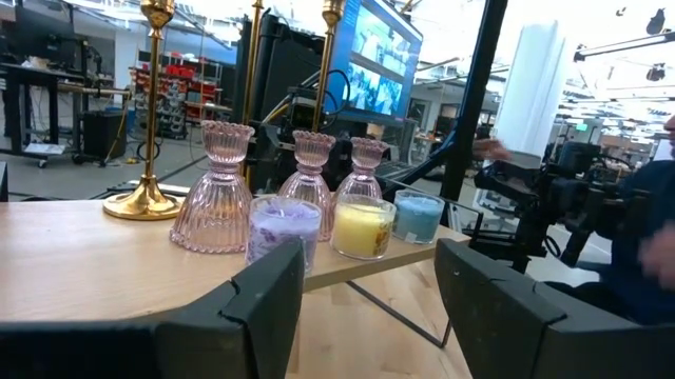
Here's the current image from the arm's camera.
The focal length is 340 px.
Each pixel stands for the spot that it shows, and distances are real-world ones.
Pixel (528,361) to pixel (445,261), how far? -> 1.5 inches
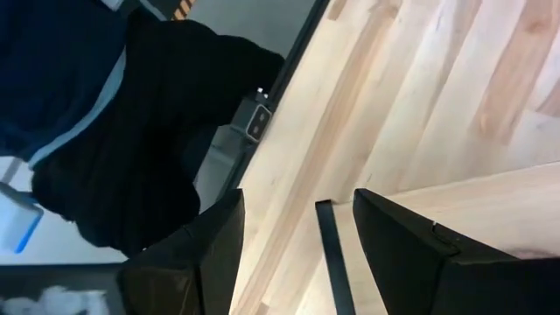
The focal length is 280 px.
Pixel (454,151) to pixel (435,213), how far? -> 7.0 inches
